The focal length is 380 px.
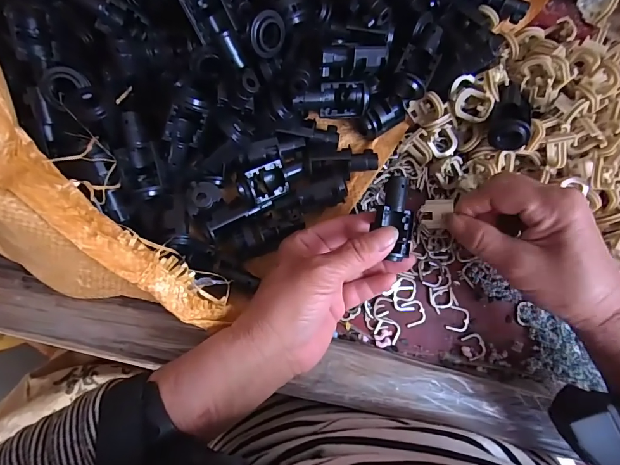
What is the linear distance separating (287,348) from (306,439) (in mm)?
73

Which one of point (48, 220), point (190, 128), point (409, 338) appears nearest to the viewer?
point (48, 220)

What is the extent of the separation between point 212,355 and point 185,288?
0.04m

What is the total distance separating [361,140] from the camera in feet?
1.00

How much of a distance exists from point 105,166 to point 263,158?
10.1cm

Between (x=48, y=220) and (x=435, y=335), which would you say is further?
(x=435, y=335)

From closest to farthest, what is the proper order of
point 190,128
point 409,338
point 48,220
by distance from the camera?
point 48,220 < point 190,128 < point 409,338

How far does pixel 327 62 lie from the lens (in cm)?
24.7

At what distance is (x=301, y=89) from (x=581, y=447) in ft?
0.90

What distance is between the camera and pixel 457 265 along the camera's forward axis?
30.1 cm

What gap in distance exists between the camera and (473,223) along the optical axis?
244mm

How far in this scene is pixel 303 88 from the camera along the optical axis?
248mm

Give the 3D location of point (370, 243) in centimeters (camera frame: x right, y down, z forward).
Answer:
(3.6, 0.7, 22.6)

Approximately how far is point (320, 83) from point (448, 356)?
0.22 m

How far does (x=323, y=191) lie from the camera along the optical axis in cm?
26.9

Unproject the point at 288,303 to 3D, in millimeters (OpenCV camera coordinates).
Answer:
(-12, 39, 212)

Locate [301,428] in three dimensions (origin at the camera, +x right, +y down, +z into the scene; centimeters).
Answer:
(-0.6, 13.8, 26.9)

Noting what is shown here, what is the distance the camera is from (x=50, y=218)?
0.20 metres

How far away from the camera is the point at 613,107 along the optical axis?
11.29 inches

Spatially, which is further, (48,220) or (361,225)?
(361,225)

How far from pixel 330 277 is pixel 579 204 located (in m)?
0.14

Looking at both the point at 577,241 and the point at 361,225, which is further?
the point at 361,225

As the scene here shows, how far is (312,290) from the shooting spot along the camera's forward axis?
0.21 m
